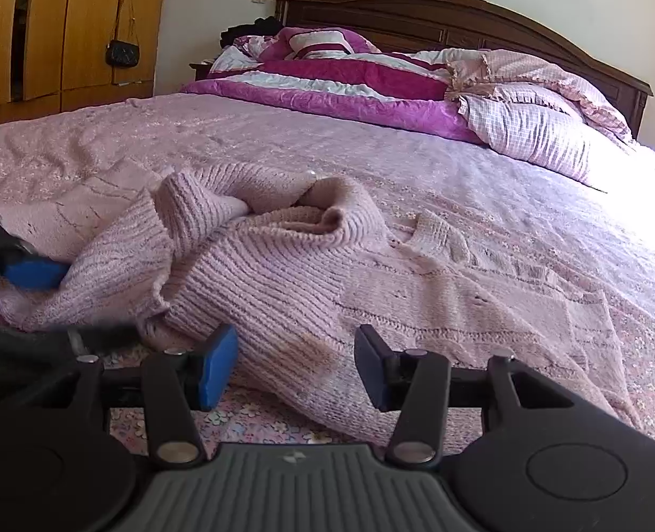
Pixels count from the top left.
[request] How much distance separates the camera from the dark headboard at x=432, y=17 in cm?
[reply] Approximately 173.6 centimetres.
[request] Locate a pale pink knitted sweater and estimate the distance from the camera (cm).
[reply] x=287, y=274, 20.5 centimetres
[request] If I'm looking through this camera, how far away is the point at x=303, y=310 in cm?
[reply] Estimated at 19.2 centimetres.
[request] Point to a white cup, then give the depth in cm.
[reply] I can't find the white cup in this picture.
